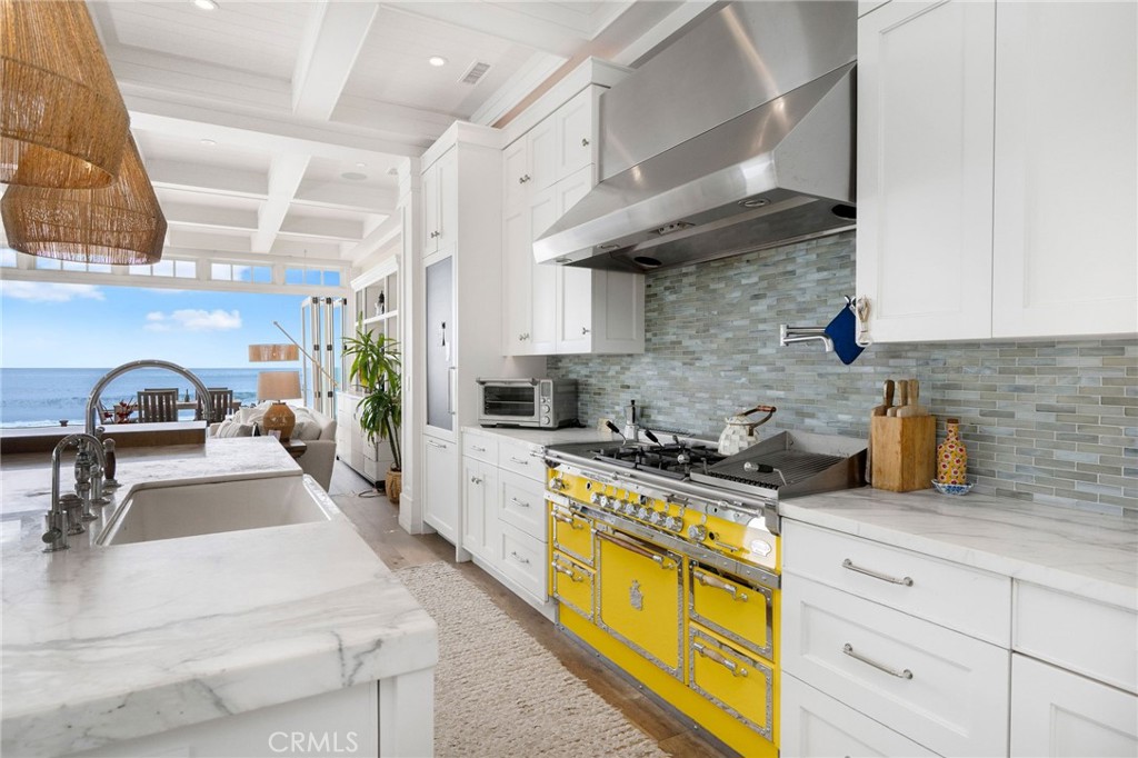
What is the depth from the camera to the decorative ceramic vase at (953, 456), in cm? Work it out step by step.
Edges: (952, 418), (952, 485)
Physical size across the view ~ 21.8 cm
Apparent size = 485 - 418 = 67 px
Focal length ~ 600 px
Depth = focal length * physical size / apparent size = 600 * 21.8 / 67 = 195.2 cm
